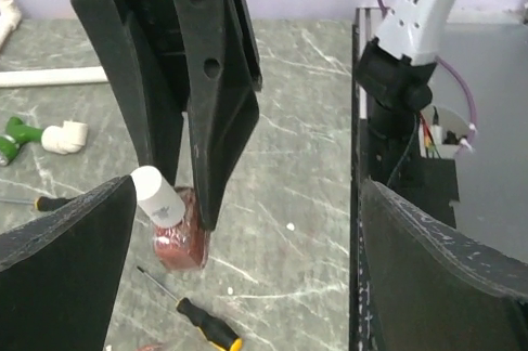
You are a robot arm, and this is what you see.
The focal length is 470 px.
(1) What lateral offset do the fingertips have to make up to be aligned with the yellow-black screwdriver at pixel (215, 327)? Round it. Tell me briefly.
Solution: From here, 2 inches to the left.
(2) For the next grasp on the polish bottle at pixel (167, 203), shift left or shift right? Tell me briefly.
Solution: Left, judging by the image.
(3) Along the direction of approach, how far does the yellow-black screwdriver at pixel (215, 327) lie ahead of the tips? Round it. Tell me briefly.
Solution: Approx. 3 inches.
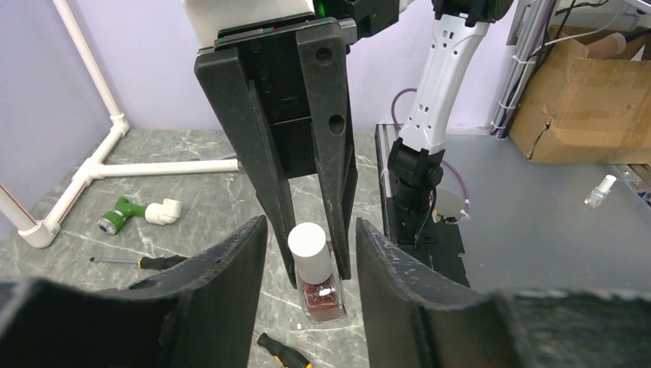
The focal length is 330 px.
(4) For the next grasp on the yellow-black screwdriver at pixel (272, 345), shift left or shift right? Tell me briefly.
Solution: Left, judging by the image.
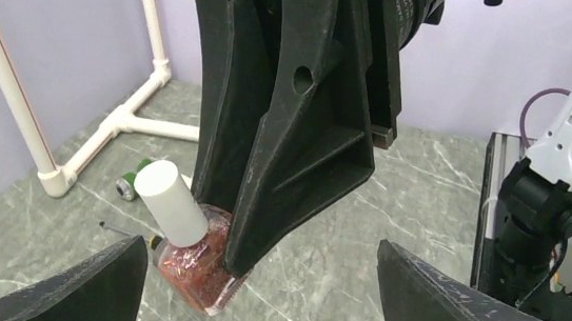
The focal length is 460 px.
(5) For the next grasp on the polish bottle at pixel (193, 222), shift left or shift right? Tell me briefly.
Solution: Left, judging by the image.
